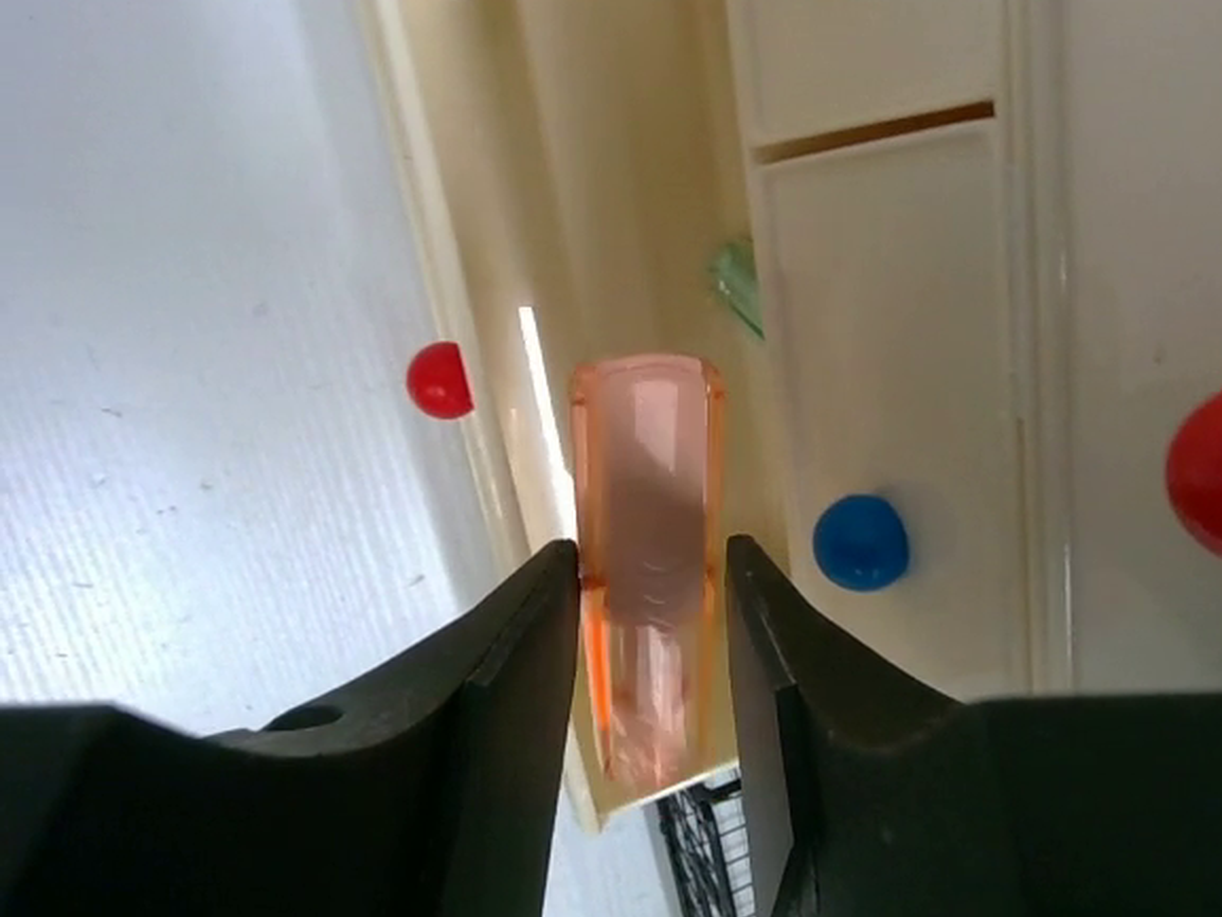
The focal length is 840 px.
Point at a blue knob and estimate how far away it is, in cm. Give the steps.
Pixel: (858, 532)
Edges: (814, 544), (909, 544)
Span in the image = 909 − 814 = 95 px
True span ≈ 1.8 cm
Depth = focal length × true span / span in the image = 840 × 1.8 / 95 = 15.9 cm
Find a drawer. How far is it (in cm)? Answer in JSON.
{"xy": [873, 30], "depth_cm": 12.9}
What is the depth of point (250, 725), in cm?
24.7
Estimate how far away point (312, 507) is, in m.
0.239
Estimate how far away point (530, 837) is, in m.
0.100
